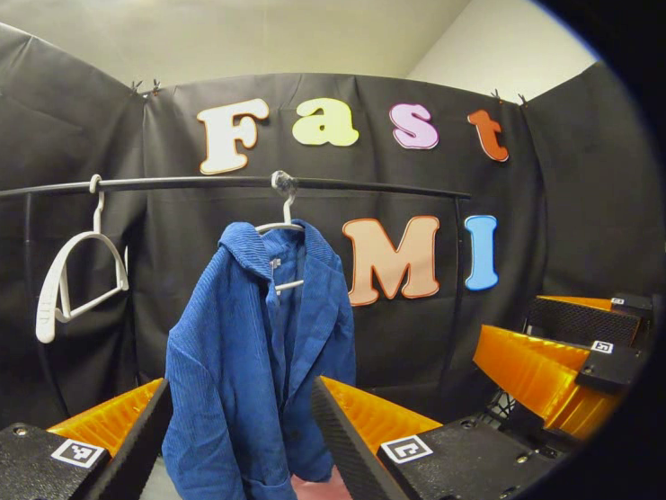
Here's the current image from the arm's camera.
[request] distance from camera to the surface at (346,433)?
A) 187 millimeters B) 380 millimeters C) 93 millimeters
[reply] C) 93 millimeters
[request] distance from camera to the surface at (449,399)?
A) 137 millimeters B) 258 millimeters C) 484 millimeters D) 910 millimeters
[reply] D) 910 millimeters
[request] distance from camera to the surface at (338,129)?
A) 1884 millimeters B) 880 millimeters
[reply] B) 880 millimeters
[request] distance from camera to the surface at (332,183)?
A) 433 millimeters B) 271 millimeters
[reply] A) 433 millimeters
[request] distance from camera to the surface at (430,437)?
A) 76 millimeters B) 127 millimeters
[reply] A) 76 millimeters
[request] distance from camera to the surface at (415,384)?
A) 528 millimeters B) 923 millimeters C) 1612 millimeters
[reply] B) 923 millimeters
[request] Compute the depth of the surface at (298,42) in camera coordinates.
A) 2775 millimeters B) 1662 millimeters C) 995 millimeters D) 596 millimeters
[reply] B) 1662 millimeters
